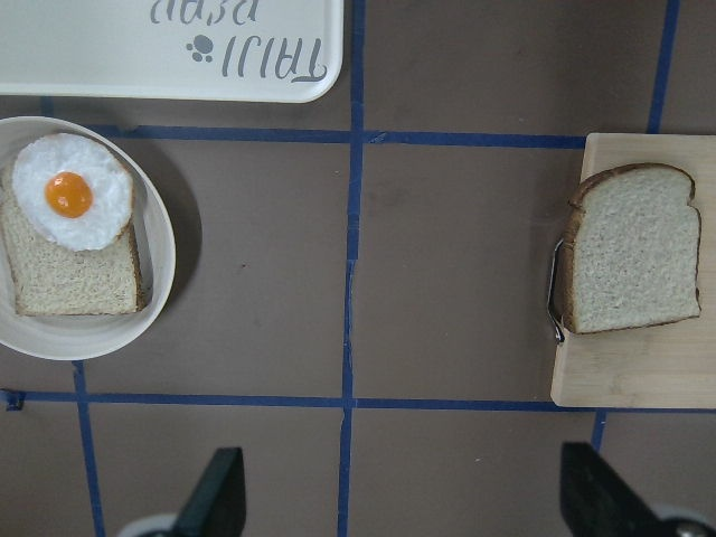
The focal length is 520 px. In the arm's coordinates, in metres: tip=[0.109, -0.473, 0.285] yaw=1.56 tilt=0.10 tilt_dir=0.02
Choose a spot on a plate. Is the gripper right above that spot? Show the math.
Plate: pixel (58, 336)
Spot straight below the gripper: (373, 263)
Gap right in the image ≈ -0.271 m
Gap up in the image ≈ -0.055 m
Image right, in the arm's axes = (cos(yaw), sin(yaw)) = (cos(1.56), sin(1.56)) = (0.011, 1.000)
Image up, in the arm's axes = (-sin(yaw), cos(yaw)) = (-1.000, 0.011)
Move = gap right × image right + gap up × image up = -0.271 × (0.011, 1.000) + (-0.055) × (-1.000, 0.011) = (0.052, -0.272) m
Target = tip + move = (0.109, -0.473) + (0.052, -0.272) = (0.161, -0.745) m
Distance to move = √(0.052² + (-0.272)²) = 0.277 m
Lined up (within 0.02 m)? 0.277 ≥ 0.02, so no
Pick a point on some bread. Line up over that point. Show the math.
Bread: pixel (632, 234)
Spot straight below the gripper: (373, 263)
Gap right in the image ≈ 0.205 m
Gap up in the image ≈ 0.025 m
Image right, in the arm's axes = (cos(yaw), sin(yaw)) = (cos(1.56), sin(1.56)) = (0.011, 1.000)
Image up, in the arm's axes = (-sin(yaw), cos(yaw)) = (-1.000, 0.011)
Move = gap right × image right + gap up × image up = 0.205 × (0.011, 1.000) + 0.025 × (-1.000, 0.011) = (-0.023, 0.205) m
Target = tip + move = (0.109, -0.473) + (-0.023, 0.205) = (0.086, -0.268) m
Distance to move = √((-0.023)² + 0.205²) = 0.206 m
Lined up before moving (within 0.02 m)? 0.206 ≥ 0.02, so no
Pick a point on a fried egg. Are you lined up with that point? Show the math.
Fried egg: pixel (71, 185)
Spot straight below the gripper: (373, 263)
Gap right in the image ≈ -0.230 m
Gap up in the image ≈ 0.074 m
Image right, in the arm's axes = (cos(yaw), sin(yaw)) = (cos(1.56), sin(1.56)) = (0.011, 1.000)
Image up, in the arm's axes = (-sin(yaw), cos(yaw)) = (-1.000, 0.011)
Move = gap right × image right + gap up × image up = -0.230 × (0.011, 1.000) + 0.074 × (-1.000, 0.011) = (-0.077, -0.229) m
Target = tip + move = (0.109, -0.473) + (-0.077, -0.229) = (0.032, -0.702) m
Distance to move = √((-0.077)² + (-0.229)²) = 0.242 m
Lined up (within 0.02 m)? 0.242 ≥ 0.02, so no
